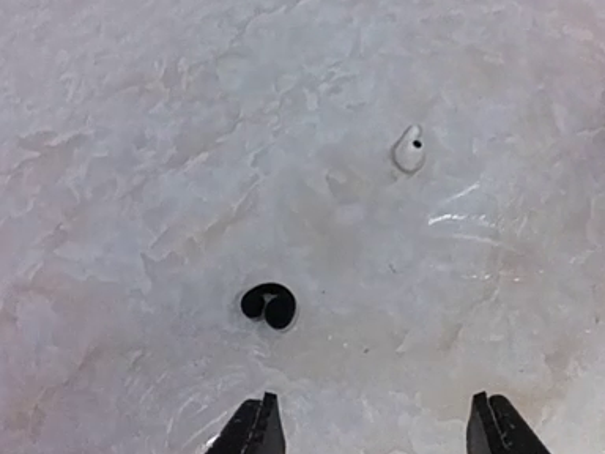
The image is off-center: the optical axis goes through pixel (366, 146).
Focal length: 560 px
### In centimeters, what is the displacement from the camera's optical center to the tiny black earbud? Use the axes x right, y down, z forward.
(-4.7, 7.6, 25.8)

